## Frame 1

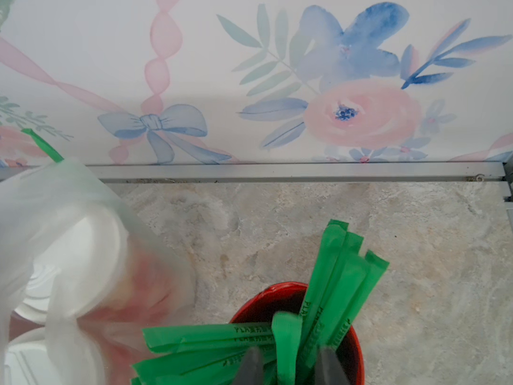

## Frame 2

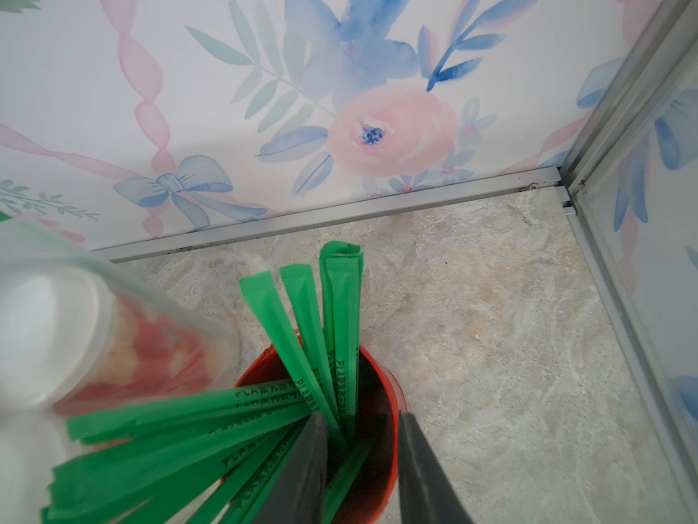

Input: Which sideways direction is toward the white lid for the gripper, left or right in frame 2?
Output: left
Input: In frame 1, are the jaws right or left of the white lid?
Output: right
